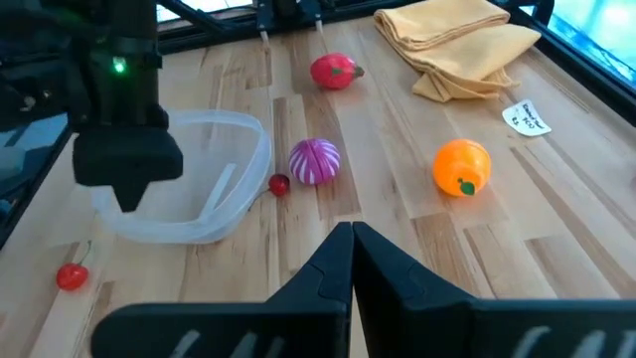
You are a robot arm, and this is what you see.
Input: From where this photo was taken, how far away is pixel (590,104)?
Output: The distance between the lens and pixel (590,104) is 39.8 centimetres.
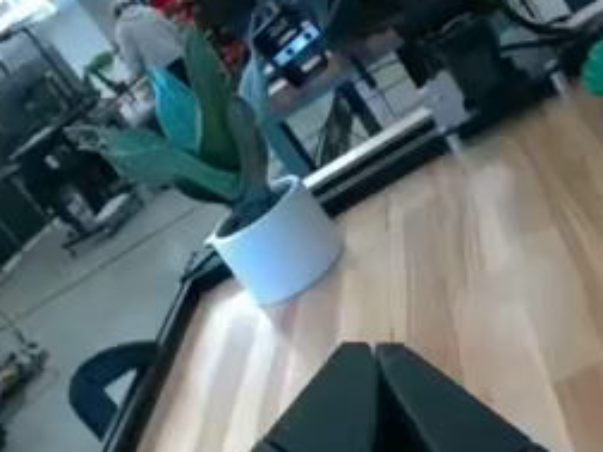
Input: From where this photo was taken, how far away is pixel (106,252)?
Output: The distance between the lens and pixel (106,252) is 494.1 centimetres.
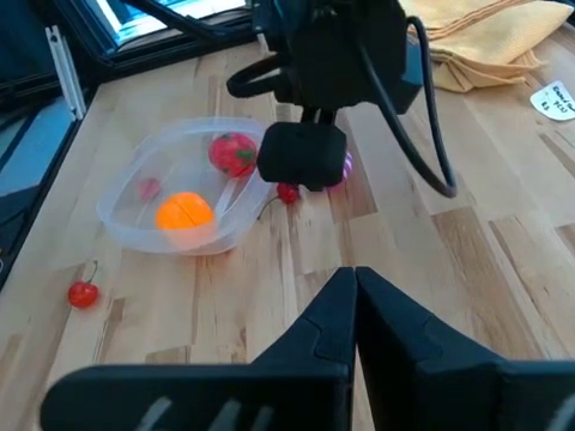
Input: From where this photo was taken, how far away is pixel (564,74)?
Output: The distance between the lens and pixel (564,74) is 42.8 centimetres.
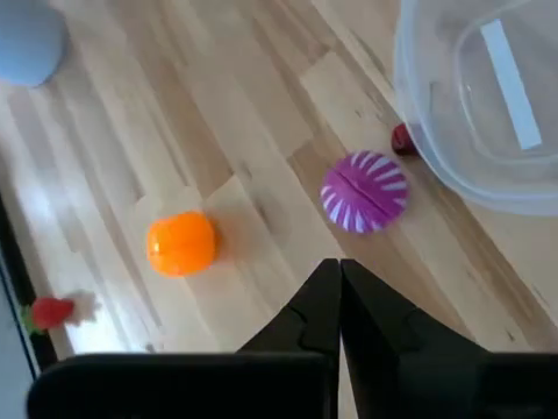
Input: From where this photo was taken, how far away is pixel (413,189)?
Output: The distance between the lens and pixel (413,189) is 25.4 centimetres.
